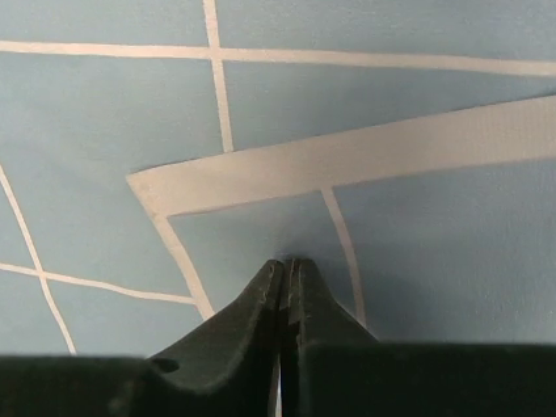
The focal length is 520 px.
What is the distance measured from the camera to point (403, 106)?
117 mm

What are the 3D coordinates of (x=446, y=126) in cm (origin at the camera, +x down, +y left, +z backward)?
(-1.9, -3.9, -11.7)

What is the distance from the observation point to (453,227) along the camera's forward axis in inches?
5.15

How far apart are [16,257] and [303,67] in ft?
0.438

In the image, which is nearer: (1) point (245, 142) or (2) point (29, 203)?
(1) point (245, 142)

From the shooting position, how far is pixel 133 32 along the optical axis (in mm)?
131

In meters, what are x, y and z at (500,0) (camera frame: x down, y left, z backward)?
(-0.041, -0.044, -0.099)

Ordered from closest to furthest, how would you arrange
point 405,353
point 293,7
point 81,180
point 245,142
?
point 405,353 → point 293,7 → point 245,142 → point 81,180

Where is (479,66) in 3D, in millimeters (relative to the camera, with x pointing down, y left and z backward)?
(-30, -43, -107)

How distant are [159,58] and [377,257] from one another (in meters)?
0.078

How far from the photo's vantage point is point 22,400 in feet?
0.107

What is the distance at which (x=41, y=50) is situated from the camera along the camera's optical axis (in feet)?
0.469

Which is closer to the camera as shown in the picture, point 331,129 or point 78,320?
point 331,129

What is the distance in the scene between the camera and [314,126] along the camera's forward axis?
127 mm

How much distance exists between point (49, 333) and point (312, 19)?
168 millimetres

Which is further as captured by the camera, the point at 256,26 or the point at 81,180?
the point at 81,180

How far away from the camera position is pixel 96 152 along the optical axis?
15.5 centimetres

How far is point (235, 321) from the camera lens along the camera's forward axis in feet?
0.312

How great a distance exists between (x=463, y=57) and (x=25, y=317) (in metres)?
0.191

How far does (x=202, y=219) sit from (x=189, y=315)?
4.2cm

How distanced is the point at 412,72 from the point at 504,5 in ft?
0.074

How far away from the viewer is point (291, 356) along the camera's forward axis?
0.078 meters

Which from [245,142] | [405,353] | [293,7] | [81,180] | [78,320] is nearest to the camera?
[405,353]
